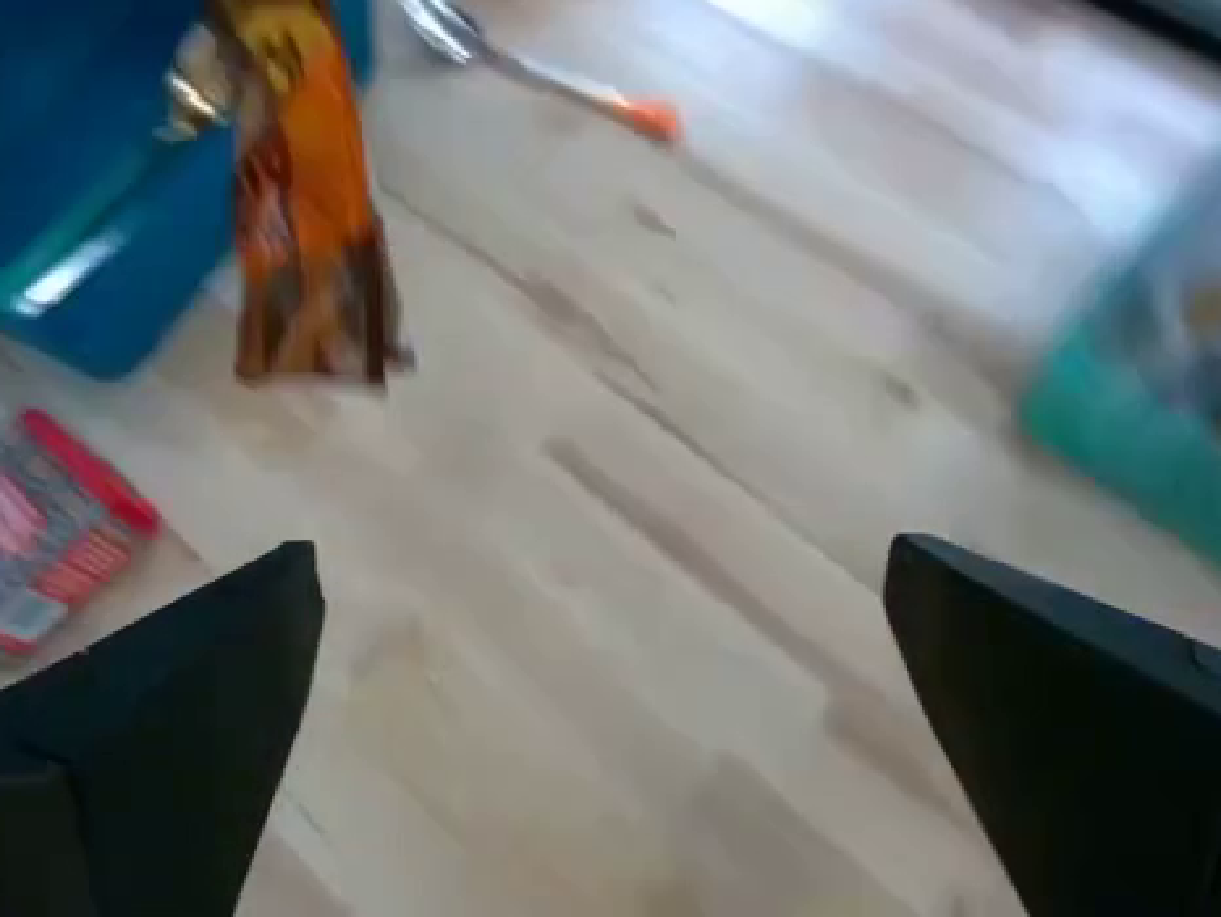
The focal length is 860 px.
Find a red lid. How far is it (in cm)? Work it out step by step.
Position in the image: (93, 472)
Opposite edges: (25, 409), (157, 533)
Size in pixels = √((157 − 25)² + (533 − 409)²) = 181 px
True size ≈ 7.1 cm
Distance from the camera = focal length × true size ÷ size in pixels = 860 × 7.1 ÷ 181 = 33.7 cm
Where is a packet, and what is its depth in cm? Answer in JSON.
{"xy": [320, 297], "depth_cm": 21.0}
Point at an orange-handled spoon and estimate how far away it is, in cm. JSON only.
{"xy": [441, 24], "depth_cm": 46.0}
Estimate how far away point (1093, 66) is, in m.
0.46
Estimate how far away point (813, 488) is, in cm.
36.1
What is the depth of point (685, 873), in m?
0.30
